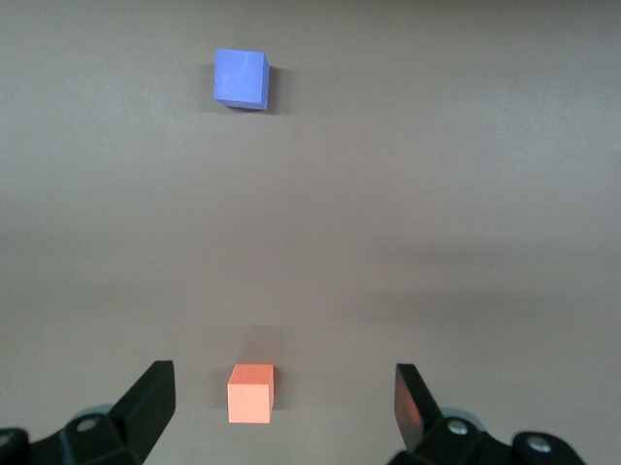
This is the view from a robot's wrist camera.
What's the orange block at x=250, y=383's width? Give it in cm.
around 6.5 centimetres

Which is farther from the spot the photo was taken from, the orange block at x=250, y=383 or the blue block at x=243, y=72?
the orange block

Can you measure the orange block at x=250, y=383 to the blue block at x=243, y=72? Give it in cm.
around 42.9 centimetres

